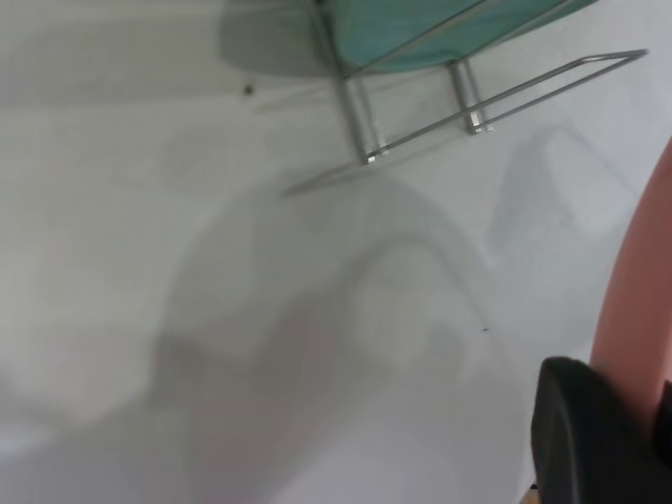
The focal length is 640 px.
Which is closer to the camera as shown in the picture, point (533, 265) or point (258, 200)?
point (258, 200)

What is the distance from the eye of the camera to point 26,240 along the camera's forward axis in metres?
0.213

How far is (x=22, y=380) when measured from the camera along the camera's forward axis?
0.683ft

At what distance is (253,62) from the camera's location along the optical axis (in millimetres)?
275

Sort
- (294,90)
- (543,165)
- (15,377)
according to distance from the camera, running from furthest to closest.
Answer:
(543,165), (294,90), (15,377)

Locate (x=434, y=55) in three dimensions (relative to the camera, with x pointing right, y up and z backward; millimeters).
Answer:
(45, 102, -321)

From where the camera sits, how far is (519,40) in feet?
1.292

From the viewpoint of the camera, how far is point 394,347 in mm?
303

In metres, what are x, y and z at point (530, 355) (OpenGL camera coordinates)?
(0.105, -0.054, -0.363)

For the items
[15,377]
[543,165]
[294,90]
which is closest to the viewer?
[15,377]

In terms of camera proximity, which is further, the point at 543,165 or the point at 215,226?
the point at 543,165

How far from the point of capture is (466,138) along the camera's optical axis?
1.156ft

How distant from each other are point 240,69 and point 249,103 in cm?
1.4

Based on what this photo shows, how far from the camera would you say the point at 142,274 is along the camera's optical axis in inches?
9.25

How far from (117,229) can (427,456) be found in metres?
0.179

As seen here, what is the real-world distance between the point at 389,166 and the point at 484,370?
119 millimetres

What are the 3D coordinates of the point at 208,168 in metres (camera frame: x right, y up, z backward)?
(-0.053, 0.036, -0.256)

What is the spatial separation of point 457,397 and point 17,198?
0.218m

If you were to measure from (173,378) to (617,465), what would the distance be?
0.179 metres

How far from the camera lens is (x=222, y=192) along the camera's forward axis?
0.258 metres

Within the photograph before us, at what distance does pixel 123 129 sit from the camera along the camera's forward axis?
0.237 m

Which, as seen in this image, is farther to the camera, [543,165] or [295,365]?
[543,165]

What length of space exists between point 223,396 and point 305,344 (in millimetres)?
42
